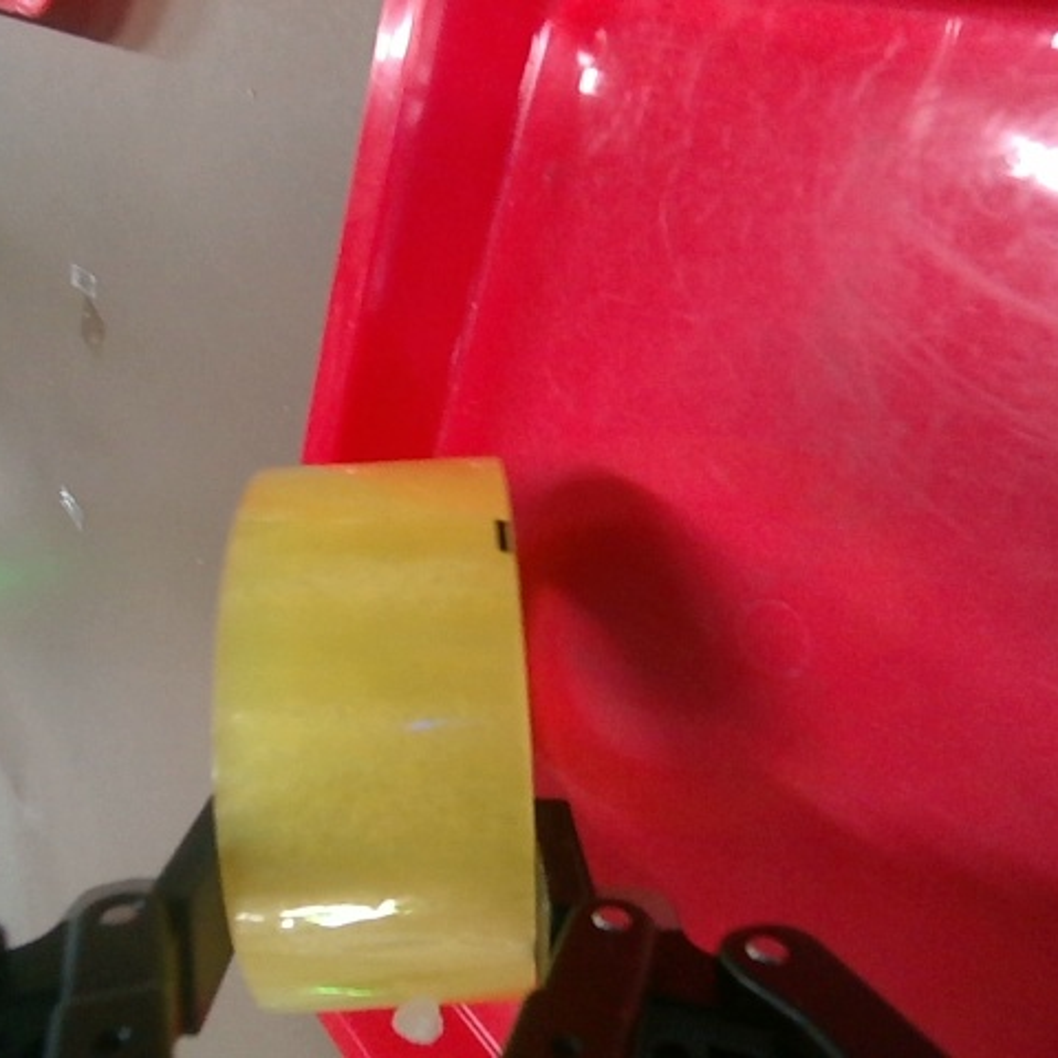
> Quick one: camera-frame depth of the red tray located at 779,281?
0.166 meters
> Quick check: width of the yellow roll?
0.047 meters
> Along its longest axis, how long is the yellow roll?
0.093 meters
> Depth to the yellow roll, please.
0.128 meters
